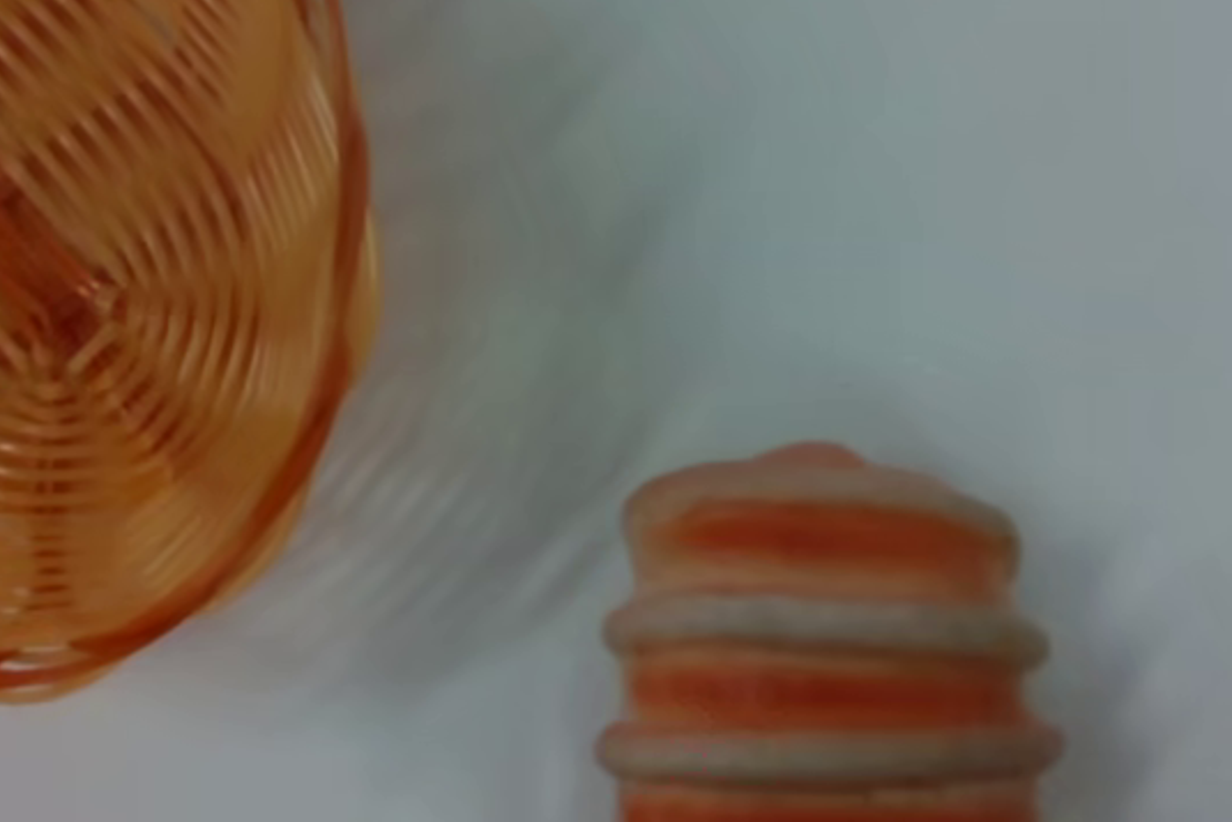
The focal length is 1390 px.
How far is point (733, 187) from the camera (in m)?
0.23
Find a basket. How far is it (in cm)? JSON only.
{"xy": [14, 240], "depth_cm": 21.9}
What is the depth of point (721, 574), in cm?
18.3
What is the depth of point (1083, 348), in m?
0.21
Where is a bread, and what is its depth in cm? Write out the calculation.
Pixel: (830, 701)
Endpoints: (622, 674), (1028, 674)
Size in pixels = 1028 - 622 = 406 px
True size: about 5.2 cm
Depth = focal length * true size / size in pixels = 1390 * 5.2 / 406 = 17.8 cm
